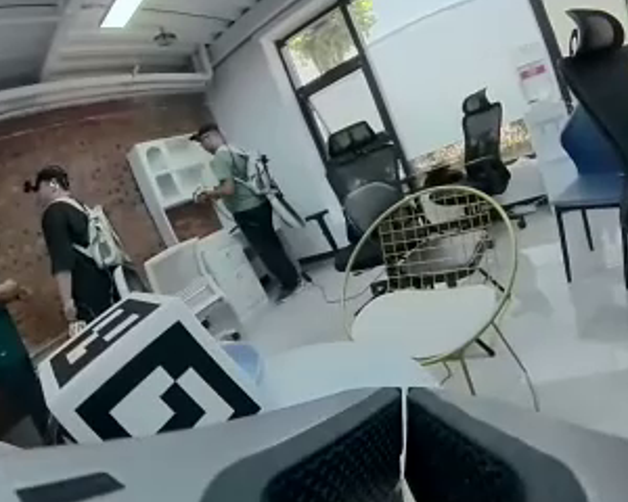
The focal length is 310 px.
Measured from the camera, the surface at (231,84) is three hundred fifty centimetres away.
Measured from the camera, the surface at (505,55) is two hundred six centimetres away.
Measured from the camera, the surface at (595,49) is sixty-four centimetres away.
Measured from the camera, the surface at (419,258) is one hundred thirty centimetres away.
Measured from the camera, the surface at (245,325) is two hundred eighty-four centimetres away.
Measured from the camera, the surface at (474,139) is two hundred seventeen centimetres away.
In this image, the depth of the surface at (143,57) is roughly three hundred two centimetres.
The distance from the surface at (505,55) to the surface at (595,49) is one hundred eighty-seven centimetres.
